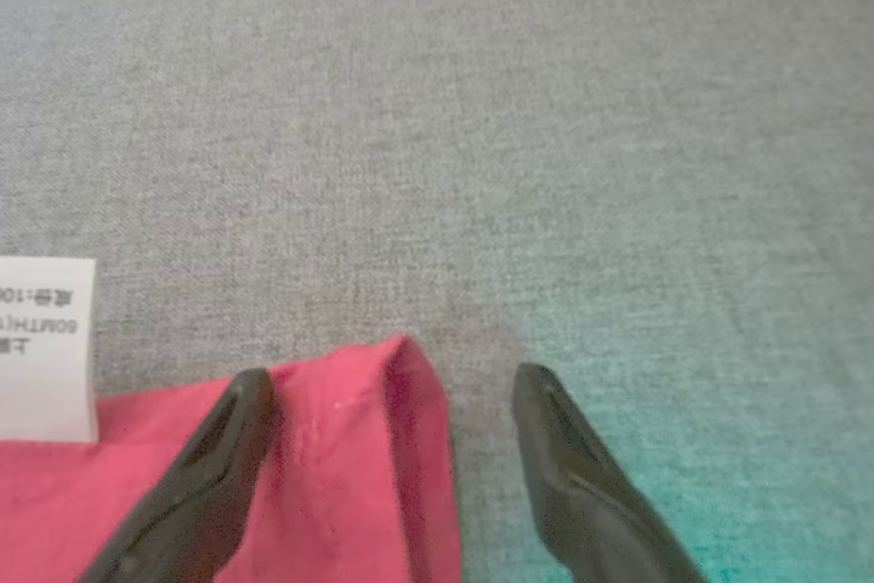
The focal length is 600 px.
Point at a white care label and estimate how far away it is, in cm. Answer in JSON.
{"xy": [7, 299], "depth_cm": 9.7}
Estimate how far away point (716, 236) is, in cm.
11.1
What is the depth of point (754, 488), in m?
0.092
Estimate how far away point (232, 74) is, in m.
0.150
